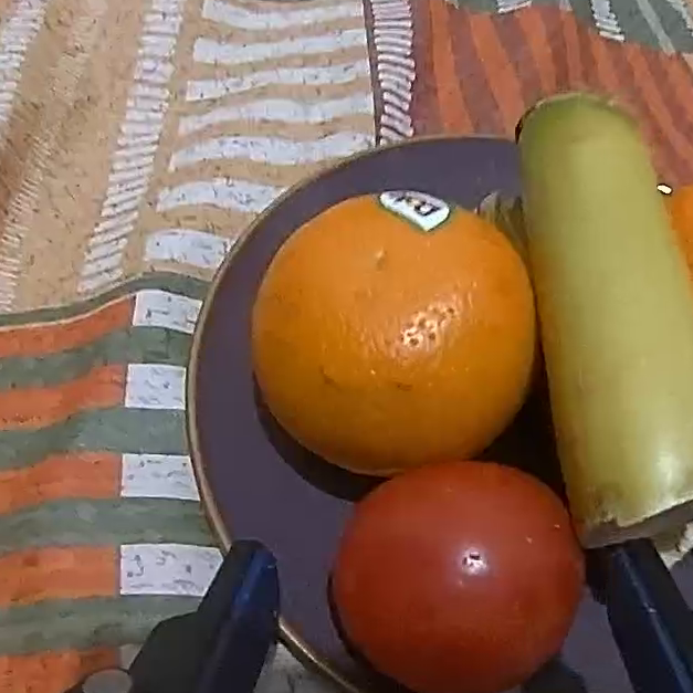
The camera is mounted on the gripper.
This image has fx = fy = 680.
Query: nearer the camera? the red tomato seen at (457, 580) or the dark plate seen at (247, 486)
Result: The red tomato
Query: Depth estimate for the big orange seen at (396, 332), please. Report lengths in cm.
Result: 13.6 centimeters
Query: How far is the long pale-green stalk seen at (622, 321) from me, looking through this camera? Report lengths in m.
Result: 0.130 meters
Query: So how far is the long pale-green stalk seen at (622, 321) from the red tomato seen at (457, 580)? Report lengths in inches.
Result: 2.3 inches
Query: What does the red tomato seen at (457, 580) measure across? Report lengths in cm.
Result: 4.8 centimeters
